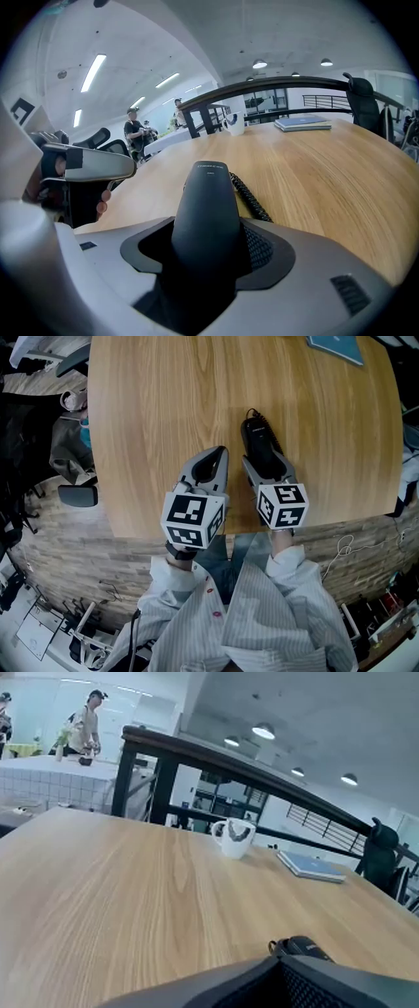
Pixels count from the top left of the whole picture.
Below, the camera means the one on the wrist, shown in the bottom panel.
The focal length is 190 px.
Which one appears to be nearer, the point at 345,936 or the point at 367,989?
the point at 367,989

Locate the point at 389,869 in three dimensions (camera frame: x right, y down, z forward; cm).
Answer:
(110.0, 15.5, 79.4)

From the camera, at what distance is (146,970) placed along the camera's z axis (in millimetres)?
162

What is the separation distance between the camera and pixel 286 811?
6.397 metres

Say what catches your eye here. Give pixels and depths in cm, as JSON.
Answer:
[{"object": "mug", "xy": [233, 837], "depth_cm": 45.4}, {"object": "notebook", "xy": [309, 865], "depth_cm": 51.4}]

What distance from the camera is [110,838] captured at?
1.362 ft

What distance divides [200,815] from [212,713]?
5072 millimetres

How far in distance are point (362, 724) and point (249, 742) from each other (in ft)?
11.098

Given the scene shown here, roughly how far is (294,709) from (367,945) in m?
4.623

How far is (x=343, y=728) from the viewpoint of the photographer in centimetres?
308.4

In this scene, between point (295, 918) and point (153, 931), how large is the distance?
0.759ft

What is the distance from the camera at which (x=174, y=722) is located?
157.37 inches

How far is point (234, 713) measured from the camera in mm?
4454

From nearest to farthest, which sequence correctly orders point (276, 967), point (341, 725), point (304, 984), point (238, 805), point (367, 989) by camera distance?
point (367, 989)
point (304, 984)
point (276, 967)
point (341, 725)
point (238, 805)

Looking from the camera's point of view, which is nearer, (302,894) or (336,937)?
(336,937)

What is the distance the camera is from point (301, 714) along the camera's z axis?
3443mm

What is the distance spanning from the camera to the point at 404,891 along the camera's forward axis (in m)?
0.652

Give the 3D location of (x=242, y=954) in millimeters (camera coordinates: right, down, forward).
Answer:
(33, 137, 199)
